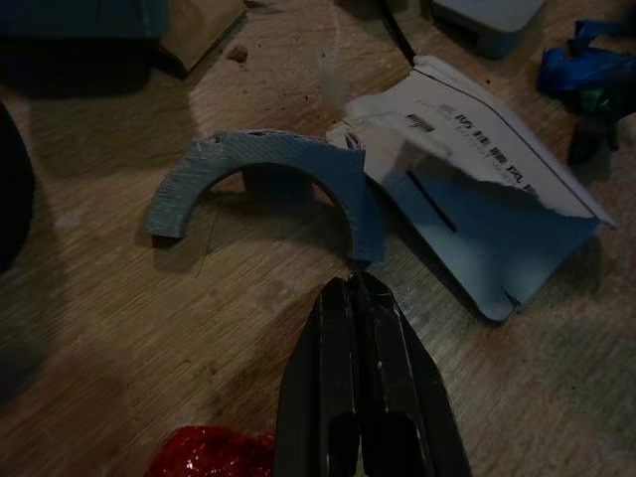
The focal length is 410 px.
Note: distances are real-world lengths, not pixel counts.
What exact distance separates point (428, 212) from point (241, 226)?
0.057 meters

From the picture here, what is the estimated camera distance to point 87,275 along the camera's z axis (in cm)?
10.9

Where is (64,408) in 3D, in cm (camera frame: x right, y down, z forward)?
(-6.2, 4.1, 9.6)

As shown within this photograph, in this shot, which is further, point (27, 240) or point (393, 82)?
point (393, 82)

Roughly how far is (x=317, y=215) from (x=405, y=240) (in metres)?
0.029

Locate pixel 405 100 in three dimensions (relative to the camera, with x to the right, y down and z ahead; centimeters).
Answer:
(3.0, -5.0, 14.5)

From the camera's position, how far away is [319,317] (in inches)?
3.44

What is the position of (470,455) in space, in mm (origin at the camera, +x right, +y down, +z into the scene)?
(39, 56, 105)

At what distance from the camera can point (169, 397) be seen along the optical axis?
0.100 metres

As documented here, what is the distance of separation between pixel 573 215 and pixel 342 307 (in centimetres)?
8.5

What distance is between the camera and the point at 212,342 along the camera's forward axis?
10.7 centimetres

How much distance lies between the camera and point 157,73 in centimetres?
13.6

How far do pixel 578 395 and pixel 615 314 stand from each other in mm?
32

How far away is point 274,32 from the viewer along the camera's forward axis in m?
0.150

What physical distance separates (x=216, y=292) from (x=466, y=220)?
3.12 inches

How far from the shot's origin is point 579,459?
0.111m

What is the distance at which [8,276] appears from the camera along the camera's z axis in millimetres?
105

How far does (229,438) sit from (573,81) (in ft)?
0.559

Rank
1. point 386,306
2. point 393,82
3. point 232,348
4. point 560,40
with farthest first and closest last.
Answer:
point 560,40, point 393,82, point 232,348, point 386,306

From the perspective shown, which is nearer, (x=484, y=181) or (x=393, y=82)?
(x=484, y=181)

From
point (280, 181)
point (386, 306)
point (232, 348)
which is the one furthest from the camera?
point (280, 181)

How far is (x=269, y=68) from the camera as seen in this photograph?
14.4 cm

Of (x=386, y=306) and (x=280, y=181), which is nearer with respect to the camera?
(x=386, y=306)
